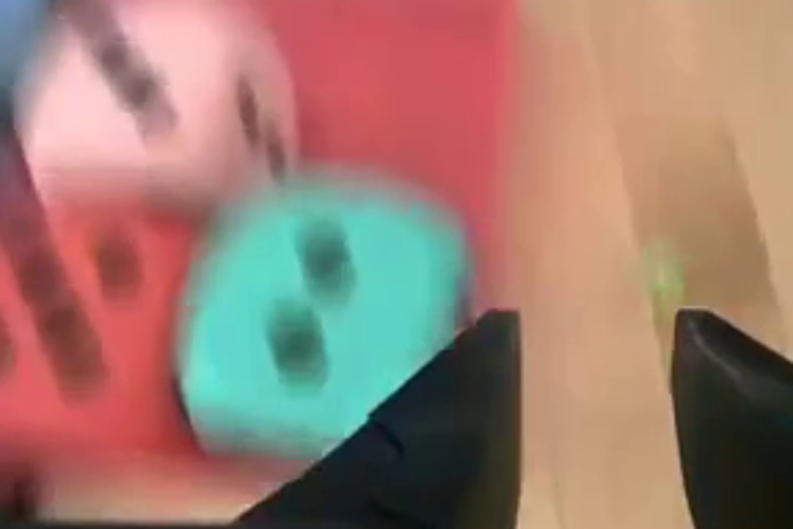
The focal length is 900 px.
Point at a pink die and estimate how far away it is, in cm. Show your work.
Location: (158, 103)
Edges: (28, 78), (293, 106)
Apparent span = sqrt((293 - 28)**2 + (106 - 78)**2) = 266 px
True span ~ 9.8 cm
Distance from the camera = focal length * true span / apparent span = 900 * 9.8 / 266 = 33.2 cm
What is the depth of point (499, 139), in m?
0.38
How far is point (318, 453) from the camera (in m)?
0.26
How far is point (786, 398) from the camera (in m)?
0.08
